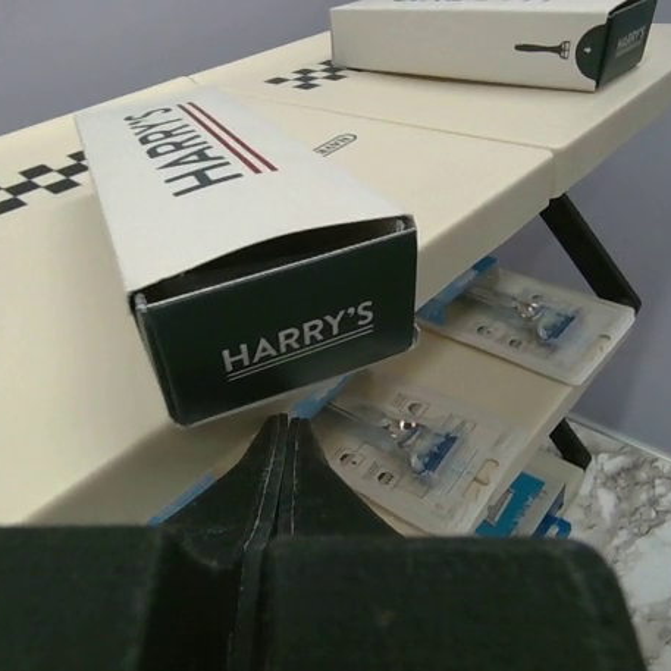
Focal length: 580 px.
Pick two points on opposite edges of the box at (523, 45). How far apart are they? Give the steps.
Actual size ~ 17.3 cm
Edge pixels: (332, 45), (645, 45)
Size in the image = 645 - 332 = 313 px
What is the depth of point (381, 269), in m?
0.112
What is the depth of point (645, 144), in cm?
53.5
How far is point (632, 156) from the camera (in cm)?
54.7
